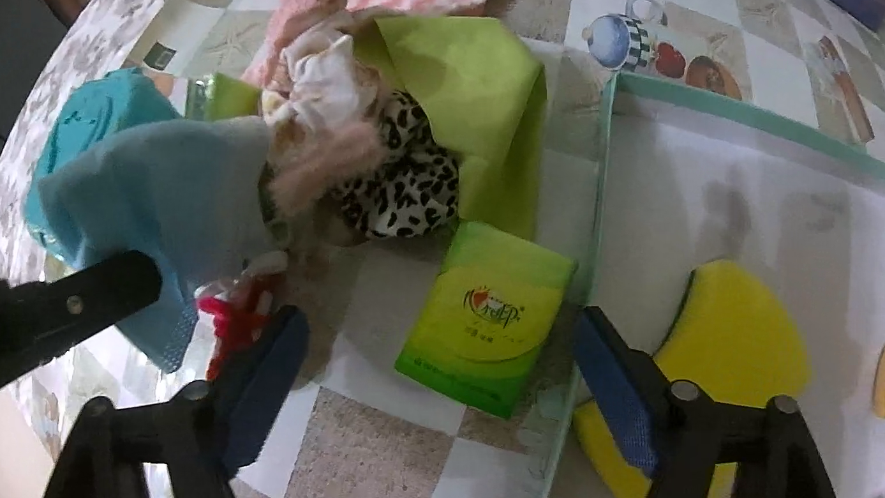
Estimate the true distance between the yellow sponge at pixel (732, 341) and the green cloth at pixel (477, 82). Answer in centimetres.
approx. 14.0cm

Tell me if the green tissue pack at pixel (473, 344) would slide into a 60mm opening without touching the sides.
yes

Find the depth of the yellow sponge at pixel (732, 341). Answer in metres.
approx. 0.105m

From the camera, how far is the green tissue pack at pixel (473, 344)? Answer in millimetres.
approx. 129mm

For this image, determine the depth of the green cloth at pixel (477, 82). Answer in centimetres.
approx. 14.8cm

